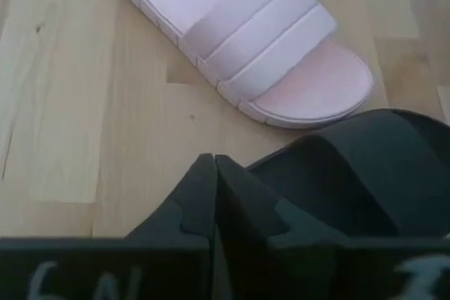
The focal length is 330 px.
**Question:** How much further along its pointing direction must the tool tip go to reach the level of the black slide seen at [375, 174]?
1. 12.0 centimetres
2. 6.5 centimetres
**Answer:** 2. 6.5 centimetres

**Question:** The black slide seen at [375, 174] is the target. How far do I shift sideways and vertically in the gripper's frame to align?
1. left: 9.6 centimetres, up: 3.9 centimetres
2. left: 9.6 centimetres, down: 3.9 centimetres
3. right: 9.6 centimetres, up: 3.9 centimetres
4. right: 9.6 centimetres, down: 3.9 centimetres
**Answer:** 4. right: 9.6 centimetres, down: 3.9 centimetres

